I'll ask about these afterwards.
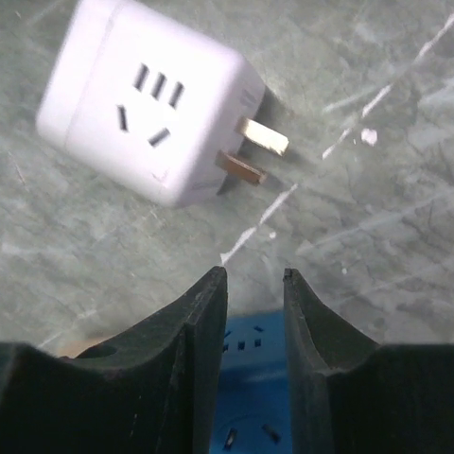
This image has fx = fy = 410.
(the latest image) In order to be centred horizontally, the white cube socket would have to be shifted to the right.
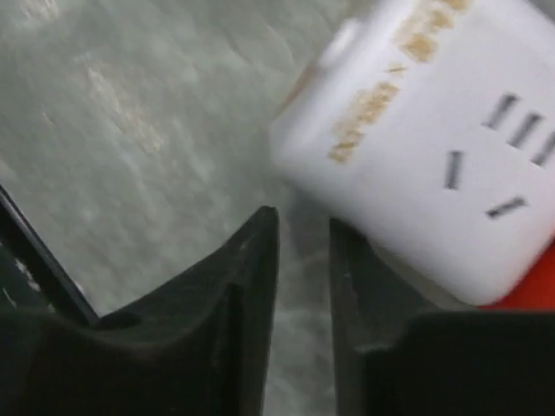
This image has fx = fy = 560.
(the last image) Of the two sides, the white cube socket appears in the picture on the right.
